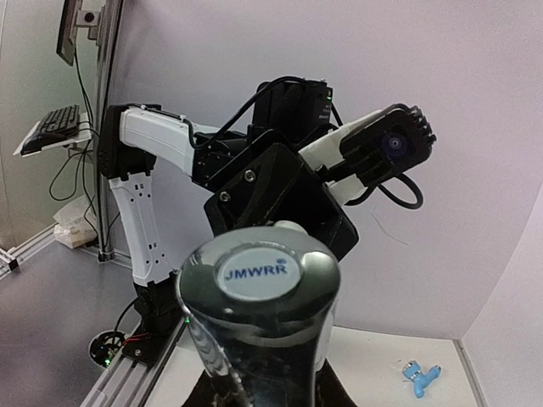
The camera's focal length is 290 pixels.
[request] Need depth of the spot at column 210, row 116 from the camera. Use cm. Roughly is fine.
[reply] 57 centimeters
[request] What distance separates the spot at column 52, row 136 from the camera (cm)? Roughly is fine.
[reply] 52 centimeters
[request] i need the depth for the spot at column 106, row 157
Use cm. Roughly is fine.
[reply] 41 centimeters
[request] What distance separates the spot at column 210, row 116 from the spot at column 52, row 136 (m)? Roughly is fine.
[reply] 0.36 meters
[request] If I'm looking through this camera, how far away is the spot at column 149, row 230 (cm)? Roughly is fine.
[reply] 47 centimeters
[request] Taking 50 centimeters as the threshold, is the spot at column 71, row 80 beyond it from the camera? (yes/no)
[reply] yes
